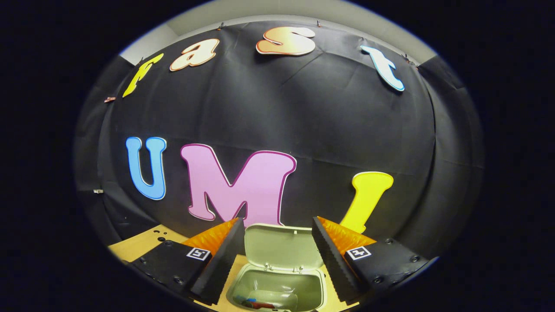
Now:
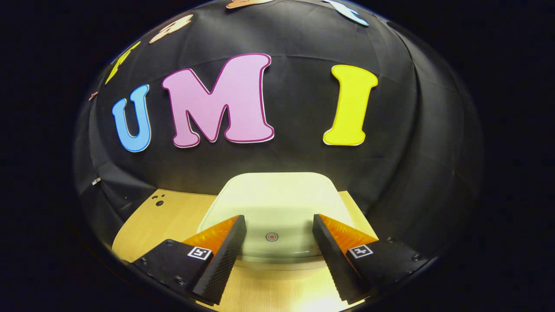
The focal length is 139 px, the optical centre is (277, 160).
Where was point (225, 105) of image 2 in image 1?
[244, 202]
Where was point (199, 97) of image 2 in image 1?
[219, 184]
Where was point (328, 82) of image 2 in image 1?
[345, 188]
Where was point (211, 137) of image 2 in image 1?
[227, 220]
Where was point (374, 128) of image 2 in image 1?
[376, 220]
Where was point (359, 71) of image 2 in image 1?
[378, 177]
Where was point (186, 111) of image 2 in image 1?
[205, 192]
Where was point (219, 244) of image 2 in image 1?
on the gripper
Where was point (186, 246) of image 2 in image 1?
on the gripper
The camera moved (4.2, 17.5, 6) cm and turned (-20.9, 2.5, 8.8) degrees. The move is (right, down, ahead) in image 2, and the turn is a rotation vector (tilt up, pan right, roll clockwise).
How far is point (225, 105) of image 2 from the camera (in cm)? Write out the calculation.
Match in image 1: (244, 202)
Lens distortion: too large to triangulate
Depth by eye ~ 33.7 cm
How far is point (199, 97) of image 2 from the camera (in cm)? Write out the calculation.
Match in image 1: (219, 184)
Lens distortion: too large to triangulate
Depth by eye ~ 31.4 cm
